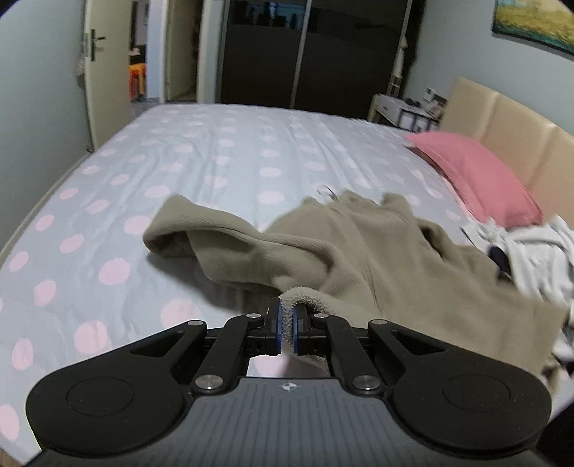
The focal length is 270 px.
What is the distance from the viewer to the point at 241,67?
6.710 feet

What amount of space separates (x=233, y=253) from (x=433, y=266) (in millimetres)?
428

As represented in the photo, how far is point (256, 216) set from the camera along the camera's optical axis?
0.658 meters

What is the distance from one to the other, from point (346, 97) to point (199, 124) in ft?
5.580

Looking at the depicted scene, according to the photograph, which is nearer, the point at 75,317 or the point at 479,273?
the point at 75,317

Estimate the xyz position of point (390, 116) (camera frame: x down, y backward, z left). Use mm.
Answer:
(-930, -1783, -789)

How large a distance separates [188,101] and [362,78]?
7.725 ft

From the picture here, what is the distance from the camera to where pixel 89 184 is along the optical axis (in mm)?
668

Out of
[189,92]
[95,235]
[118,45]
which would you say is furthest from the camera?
[189,92]

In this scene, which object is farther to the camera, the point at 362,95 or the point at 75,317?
the point at 362,95

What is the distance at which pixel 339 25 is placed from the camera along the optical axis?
1.766m

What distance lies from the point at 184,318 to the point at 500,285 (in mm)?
729

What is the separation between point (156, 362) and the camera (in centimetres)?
6.3

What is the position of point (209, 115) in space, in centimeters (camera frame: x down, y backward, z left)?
(-64.0, -124.2, 41.1)

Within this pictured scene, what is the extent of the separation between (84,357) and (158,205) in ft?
1.414

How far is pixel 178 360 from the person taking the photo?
68 mm

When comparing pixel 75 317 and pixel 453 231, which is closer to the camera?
pixel 75 317

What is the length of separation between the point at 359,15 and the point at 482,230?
85.60 inches

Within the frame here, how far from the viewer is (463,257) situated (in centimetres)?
59.9

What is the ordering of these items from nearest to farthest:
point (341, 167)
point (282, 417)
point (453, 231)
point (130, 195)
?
point (282, 417) → point (130, 195) → point (453, 231) → point (341, 167)

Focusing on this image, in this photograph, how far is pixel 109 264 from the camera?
1.519 ft

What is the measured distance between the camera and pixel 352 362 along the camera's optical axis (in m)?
0.068

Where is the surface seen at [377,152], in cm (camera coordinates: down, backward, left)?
(-39.8, -114.6, -41.7)
